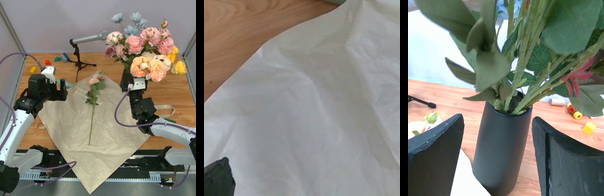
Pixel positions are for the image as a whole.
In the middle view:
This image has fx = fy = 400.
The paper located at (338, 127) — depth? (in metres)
0.306 metres
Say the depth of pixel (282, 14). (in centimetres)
35.6 centimetres
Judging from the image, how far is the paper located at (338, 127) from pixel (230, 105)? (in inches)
3.3 inches
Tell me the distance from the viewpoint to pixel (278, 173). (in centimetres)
30.8 centimetres
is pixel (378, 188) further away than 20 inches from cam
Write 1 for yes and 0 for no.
0
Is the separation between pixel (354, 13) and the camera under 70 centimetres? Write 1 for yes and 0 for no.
1
